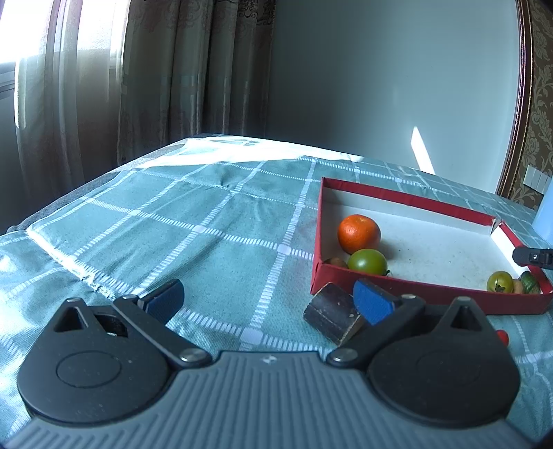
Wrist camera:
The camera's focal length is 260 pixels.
depth reading for the surface at [441, 94] = 844 mm
distance from the surface at [66, 261] to the surface at [345, 248] = 268 mm
depth to the checked tablecloth located at [172, 224] = 262 mm
the surface at [330, 60] depth (from camera) = 1038 mm
measured depth of the dark eggplant chunk located at [333, 317] = 145 mm
direct distance the checked tablecloth located at [172, 224]–the dark eggplant chunk located at [333, 317] = 192 mm
camera distance difference the surface at [66, 261] vs the surface at [137, 309] = 102 mm
farther from viewpoint the surface at [345, 248] vs the surface at [425, 85] = The surface at [425, 85]
